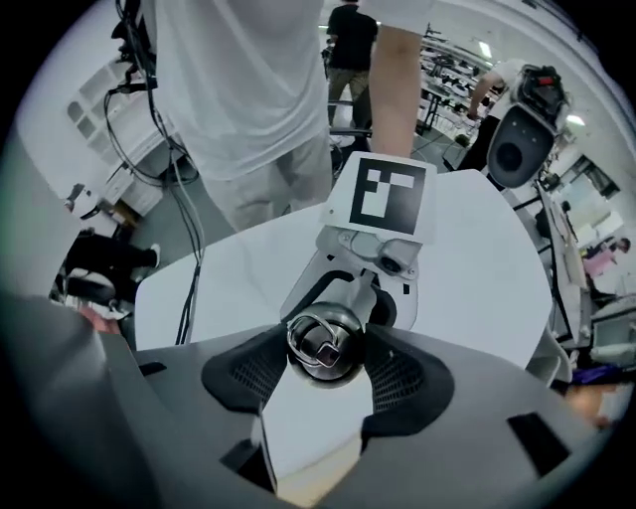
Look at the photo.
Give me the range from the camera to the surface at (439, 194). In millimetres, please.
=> 299
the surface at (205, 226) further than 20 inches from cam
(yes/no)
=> yes
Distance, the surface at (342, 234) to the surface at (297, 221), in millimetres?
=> 160
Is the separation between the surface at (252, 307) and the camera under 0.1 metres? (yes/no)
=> no
